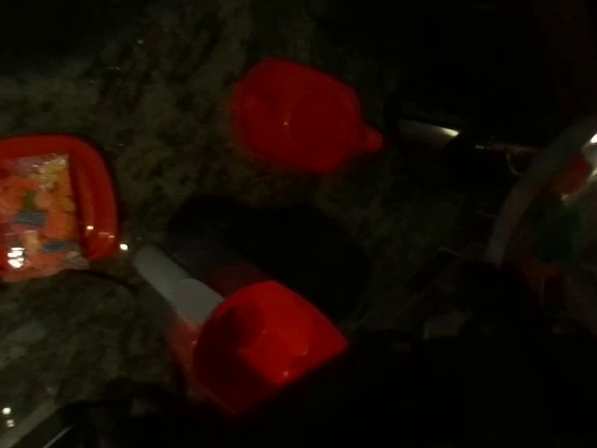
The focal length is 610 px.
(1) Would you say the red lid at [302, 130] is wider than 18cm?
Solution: no
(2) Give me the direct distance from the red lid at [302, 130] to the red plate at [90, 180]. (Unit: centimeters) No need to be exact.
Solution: Best guess: 27cm.
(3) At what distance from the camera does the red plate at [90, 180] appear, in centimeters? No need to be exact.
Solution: Depth: 70cm.
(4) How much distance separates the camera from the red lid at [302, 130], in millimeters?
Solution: Roughly 833mm from the viewpoint.
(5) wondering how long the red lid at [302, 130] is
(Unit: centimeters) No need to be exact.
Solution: 23cm.
